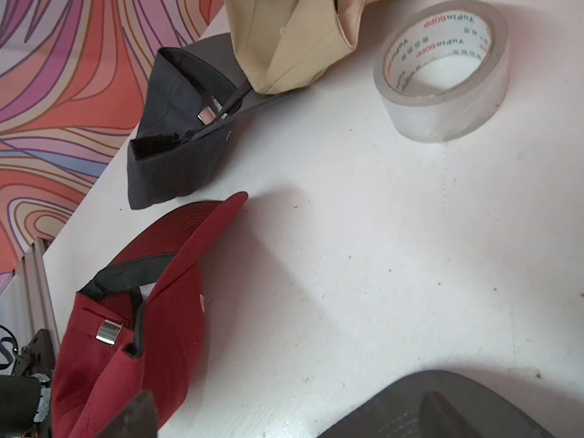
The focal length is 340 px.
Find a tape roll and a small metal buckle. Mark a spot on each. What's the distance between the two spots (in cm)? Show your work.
Tape roll: at (450, 44), depth ~ 30.4 cm
Small metal buckle: at (111, 329), depth ~ 33.2 cm
Gap across the image ~ 40.4 cm
Depth gap = 33.2 - 30.4 = 2.8 cm
Distance = sqrt(gap across the image**2 + depth gap**2) = sqrt(40.4**2 + 2.8**2) = 40.5 cm
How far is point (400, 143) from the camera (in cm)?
30.8
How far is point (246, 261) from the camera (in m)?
0.35
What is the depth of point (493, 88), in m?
0.25
